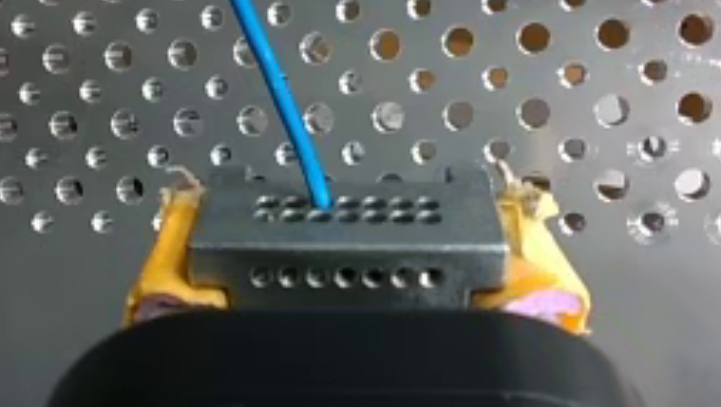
Measured from the camera, the dark grey connector near [343, 226] is 117 millimeters away.
The camera's distance to the spot at [49, 175] comes out to 267 millimeters.
Straight-line distance, the spot at [534, 58] to the dark grey connector near [343, 226]: 135 millimeters.
